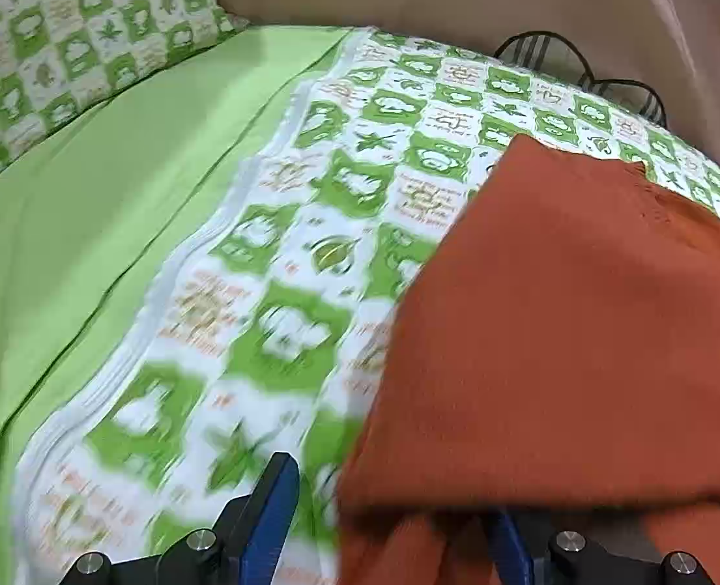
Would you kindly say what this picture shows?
It shows a robot gripper at a rust-coloured piece of clothing above a green and white patterned cloth.

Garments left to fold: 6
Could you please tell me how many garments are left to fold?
6 garments

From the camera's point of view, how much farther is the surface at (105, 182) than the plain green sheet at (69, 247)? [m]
By about 0.039 m.

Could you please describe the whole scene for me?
A rust-coloured garment is held or draped at the right, over a green and white checked cloth printed with leaves and animal-like figures. Plain light green fabric lies to the left, with a matching patterned piece in the upper left corner. Two black gripper fingers show at the bottom edge, and a black curved frame is visible near the top right.

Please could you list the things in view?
Rust-coloured garment, patterned cloth, plain green fabric, black gripper fingers, black curved frame

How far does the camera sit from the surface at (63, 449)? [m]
About 0.097 m from the camera.

